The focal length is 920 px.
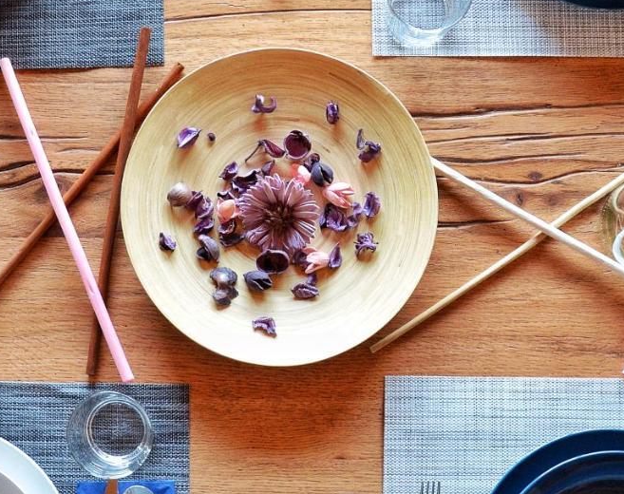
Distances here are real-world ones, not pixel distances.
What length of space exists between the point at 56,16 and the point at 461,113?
57cm

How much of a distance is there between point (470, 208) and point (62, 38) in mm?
608

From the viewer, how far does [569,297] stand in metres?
1.27

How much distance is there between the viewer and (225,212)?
121 cm

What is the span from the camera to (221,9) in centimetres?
125

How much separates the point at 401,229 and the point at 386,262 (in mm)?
48

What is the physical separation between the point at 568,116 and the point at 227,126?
1.53 ft

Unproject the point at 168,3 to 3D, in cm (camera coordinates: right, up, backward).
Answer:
(-20, 33, -125)

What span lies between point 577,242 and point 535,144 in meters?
0.15

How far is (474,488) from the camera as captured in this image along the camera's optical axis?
4.13 ft

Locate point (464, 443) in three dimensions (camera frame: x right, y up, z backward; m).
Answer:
(0.21, -0.26, -1.26)

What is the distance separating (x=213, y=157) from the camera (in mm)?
1234

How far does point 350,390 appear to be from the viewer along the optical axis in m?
1.26

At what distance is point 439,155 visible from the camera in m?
1.26

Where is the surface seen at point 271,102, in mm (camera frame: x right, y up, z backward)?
(-55, 193, -1218)

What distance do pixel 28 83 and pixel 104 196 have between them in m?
0.19

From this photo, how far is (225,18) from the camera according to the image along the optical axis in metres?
1.25

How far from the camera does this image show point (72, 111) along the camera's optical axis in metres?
1.25
